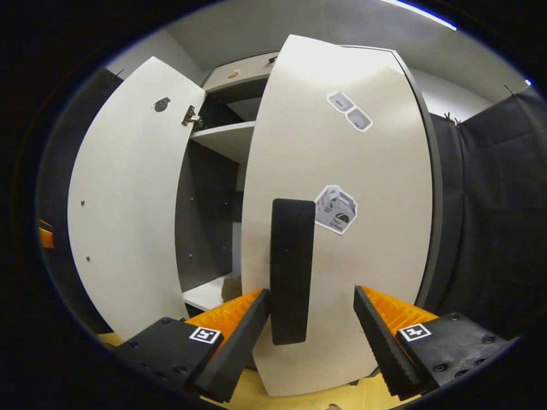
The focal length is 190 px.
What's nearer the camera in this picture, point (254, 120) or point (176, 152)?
point (176, 152)
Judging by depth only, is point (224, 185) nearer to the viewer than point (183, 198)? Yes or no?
no
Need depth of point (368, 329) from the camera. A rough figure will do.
8cm
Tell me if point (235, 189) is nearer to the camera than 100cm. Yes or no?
yes
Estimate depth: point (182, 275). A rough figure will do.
40cm
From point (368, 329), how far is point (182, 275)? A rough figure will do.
45cm
